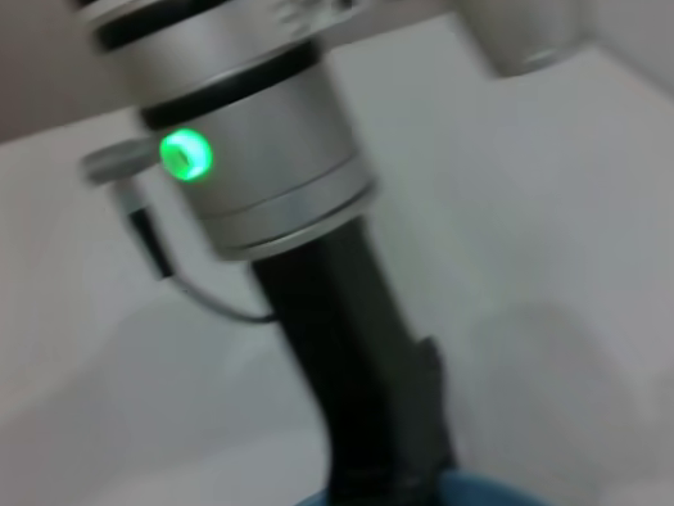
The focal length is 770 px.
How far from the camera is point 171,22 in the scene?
0.721 ft

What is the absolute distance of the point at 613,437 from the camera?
39.0 cm

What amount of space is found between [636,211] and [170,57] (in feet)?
1.230

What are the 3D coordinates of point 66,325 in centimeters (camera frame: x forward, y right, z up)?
(52.4, -17.9, -4.8)

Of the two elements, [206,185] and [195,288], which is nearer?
[206,185]

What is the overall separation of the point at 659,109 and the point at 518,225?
15.7 cm

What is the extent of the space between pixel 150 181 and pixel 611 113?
36.1cm

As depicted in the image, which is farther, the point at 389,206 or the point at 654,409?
the point at 389,206

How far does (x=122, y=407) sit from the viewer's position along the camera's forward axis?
0.463 metres

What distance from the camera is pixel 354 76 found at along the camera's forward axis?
0.687 metres

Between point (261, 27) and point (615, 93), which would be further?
point (615, 93)

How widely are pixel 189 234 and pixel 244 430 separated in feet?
0.608

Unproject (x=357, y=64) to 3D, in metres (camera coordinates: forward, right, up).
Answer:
(0.702, 0.019, 0.169)

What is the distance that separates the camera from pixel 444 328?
458 mm

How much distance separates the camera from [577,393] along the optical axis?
1.353 ft

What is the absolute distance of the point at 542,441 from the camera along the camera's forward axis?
0.394 metres

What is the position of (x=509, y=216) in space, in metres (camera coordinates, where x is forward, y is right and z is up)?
(0.521, 0.116, 0.025)

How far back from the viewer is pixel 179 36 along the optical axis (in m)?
0.221

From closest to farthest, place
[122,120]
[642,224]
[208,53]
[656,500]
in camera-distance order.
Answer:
[208,53] → [656,500] → [642,224] → [122,120]

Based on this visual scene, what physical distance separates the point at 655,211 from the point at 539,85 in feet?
0.548

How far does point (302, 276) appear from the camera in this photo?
0.248 meters

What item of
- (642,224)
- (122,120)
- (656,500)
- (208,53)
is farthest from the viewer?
(122,120)

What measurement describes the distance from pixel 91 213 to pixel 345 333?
406 mm
